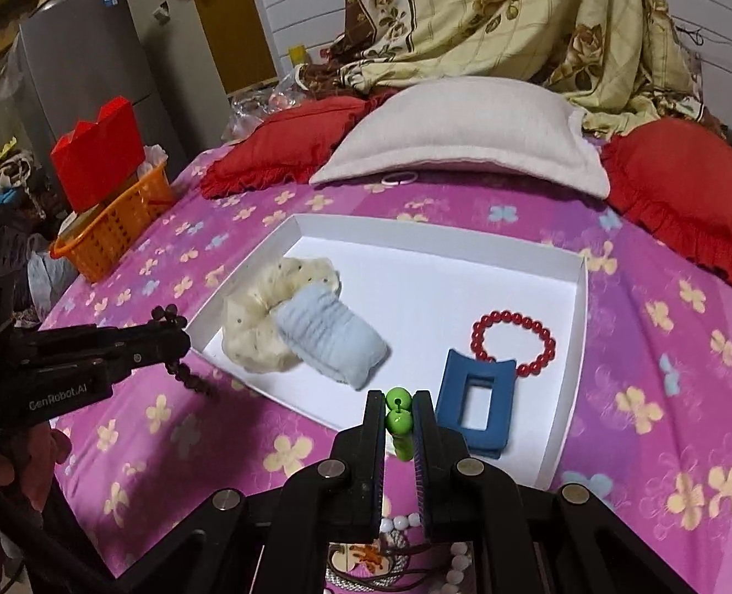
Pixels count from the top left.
- Is the spot at (274, 273) out past 700 mm from the camera? Yes or no?
= No
- How far does the camera sit from the spot at (619, 244), in mm? Roughly is fine.
= 287
- Less than 360 mm between the lens and the spot at (179, 481)? Yes or no?
= Yes
- How much deeper does the spot at (461, 374) sit in the image than the spot at (491, 558), in mm? Roughly is fine.
= 171
